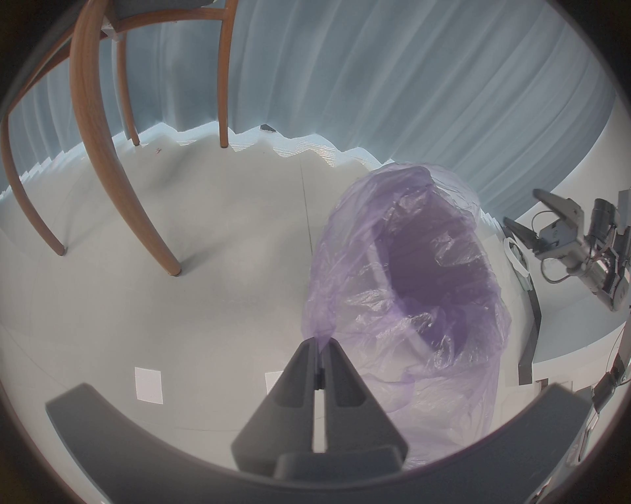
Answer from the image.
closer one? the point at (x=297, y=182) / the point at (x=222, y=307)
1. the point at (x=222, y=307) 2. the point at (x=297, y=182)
1

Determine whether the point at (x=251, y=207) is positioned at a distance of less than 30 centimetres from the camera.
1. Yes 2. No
2

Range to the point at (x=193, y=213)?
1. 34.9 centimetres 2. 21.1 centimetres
1

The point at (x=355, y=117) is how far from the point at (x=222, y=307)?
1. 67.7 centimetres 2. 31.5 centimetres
1

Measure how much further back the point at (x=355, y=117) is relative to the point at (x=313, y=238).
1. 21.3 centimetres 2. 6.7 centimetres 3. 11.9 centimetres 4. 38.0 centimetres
2

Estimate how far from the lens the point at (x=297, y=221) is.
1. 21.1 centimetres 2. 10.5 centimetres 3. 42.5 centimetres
3

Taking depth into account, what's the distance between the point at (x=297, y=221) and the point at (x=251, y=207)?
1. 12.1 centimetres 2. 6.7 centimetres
1

